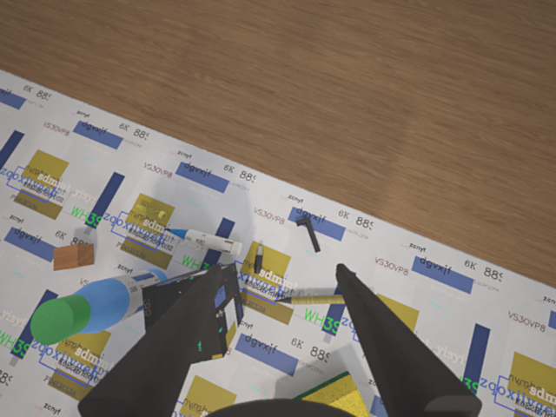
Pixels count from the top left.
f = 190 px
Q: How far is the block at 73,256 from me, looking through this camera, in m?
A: Roughly 0.230 m.
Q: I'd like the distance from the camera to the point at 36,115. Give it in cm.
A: Roughly 28.5 cm.
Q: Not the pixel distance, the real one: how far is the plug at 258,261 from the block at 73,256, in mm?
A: Roughly 218 mm.
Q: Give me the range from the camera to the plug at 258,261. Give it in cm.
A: Roughly 23.8 cm.
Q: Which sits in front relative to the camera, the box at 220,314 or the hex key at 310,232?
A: The box.
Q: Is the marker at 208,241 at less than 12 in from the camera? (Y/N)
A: Y.
